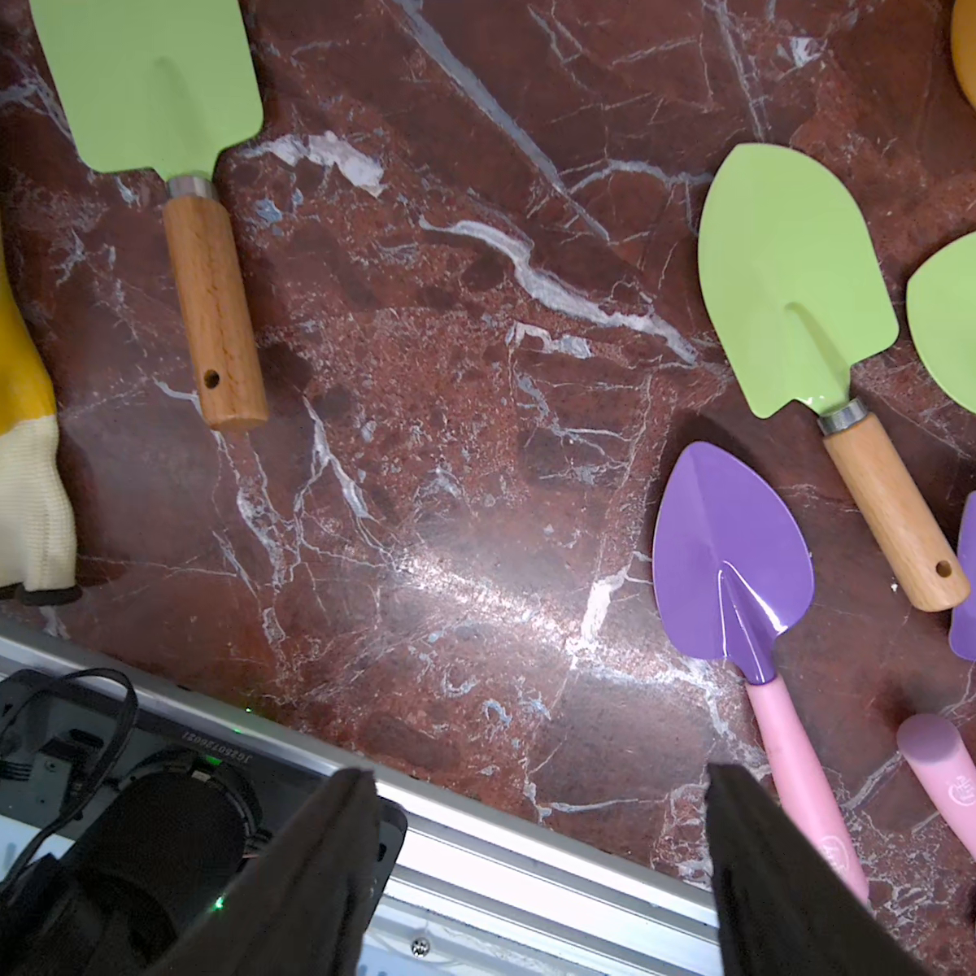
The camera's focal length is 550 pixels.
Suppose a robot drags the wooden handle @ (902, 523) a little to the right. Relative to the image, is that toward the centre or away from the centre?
away from the centre
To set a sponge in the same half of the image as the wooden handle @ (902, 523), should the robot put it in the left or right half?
right
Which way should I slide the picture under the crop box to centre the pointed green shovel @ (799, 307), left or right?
left
